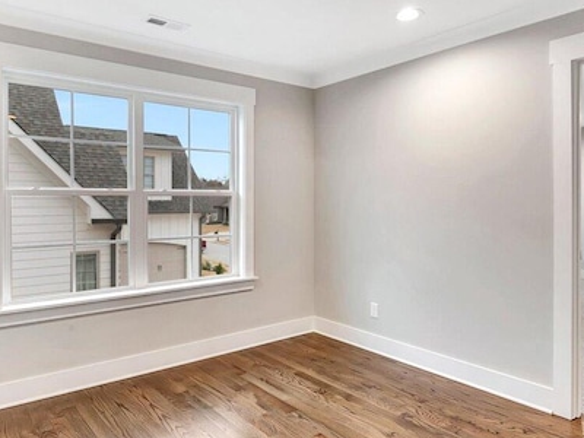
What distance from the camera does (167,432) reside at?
7.89 feet

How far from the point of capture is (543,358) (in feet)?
9.44

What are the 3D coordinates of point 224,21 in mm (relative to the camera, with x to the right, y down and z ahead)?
(-459, -1302, 2995)

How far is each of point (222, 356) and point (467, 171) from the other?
2383mm

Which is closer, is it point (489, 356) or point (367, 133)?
point (489, 356)

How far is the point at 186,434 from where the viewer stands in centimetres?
240

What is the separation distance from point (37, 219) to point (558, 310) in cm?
335

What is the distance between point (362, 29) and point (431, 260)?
5.77 ft

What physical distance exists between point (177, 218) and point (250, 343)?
4.27 ft

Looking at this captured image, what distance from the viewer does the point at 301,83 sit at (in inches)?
171

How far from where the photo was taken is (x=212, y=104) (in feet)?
12.5

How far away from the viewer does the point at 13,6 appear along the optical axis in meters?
2.64

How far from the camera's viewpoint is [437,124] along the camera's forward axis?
11.3 ft

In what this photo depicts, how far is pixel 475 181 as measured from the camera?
3253 mm

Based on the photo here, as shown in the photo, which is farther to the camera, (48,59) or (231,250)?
(231,250)

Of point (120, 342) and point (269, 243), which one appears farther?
point (269, 243)

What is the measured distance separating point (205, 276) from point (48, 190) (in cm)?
144

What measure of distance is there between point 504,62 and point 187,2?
2.05 metres

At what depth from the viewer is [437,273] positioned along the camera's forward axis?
3.47 meters

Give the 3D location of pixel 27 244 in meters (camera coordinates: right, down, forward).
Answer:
(-1.76, 0.17, 2.82)

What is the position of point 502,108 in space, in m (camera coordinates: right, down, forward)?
(1.36, -0.71, 3.09)
